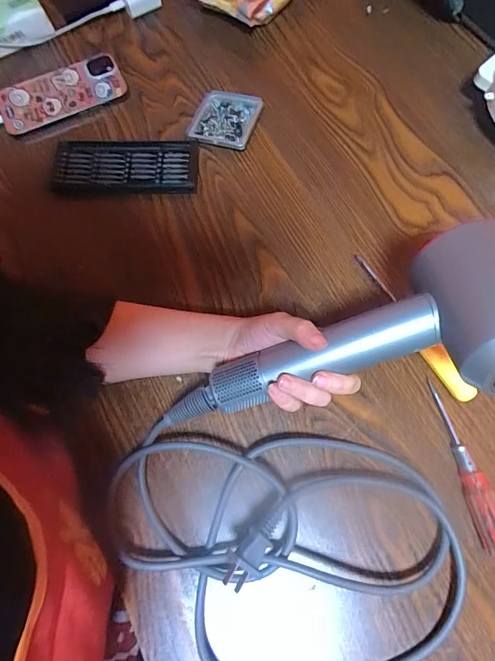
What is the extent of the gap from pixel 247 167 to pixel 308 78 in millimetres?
146

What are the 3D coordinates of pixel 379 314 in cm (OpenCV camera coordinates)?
(9.6, -1.2, 29.6)

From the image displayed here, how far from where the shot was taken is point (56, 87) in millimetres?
482

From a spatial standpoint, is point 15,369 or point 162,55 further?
point 162,55

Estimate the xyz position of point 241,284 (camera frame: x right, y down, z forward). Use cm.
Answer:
(-0.6, -4.7, 41.1)

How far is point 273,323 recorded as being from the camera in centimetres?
31.7

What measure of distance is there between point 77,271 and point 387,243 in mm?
324

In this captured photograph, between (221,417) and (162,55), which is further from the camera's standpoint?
(162,55)

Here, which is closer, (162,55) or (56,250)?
(56,250)

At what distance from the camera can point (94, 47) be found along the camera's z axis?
52.5 cm

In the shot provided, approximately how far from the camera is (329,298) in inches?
15.86

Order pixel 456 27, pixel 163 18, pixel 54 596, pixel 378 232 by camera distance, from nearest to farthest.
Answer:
pixel 54 596, pixel 378 232, pixel 456 27, pixel 163 18

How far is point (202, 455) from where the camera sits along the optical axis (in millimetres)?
366

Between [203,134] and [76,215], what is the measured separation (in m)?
0.169

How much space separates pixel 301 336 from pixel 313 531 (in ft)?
0.546

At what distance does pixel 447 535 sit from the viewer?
0.329m

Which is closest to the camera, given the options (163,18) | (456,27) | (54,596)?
(54,596)

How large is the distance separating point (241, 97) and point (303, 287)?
0.242 m

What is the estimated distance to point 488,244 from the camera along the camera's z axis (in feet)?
0.917

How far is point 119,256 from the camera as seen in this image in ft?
1.419

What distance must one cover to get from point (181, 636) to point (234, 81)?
0.575m

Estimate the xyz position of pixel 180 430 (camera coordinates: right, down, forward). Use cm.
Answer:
(-6.0, 8.9, 37.2)

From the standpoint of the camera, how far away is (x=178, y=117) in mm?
472
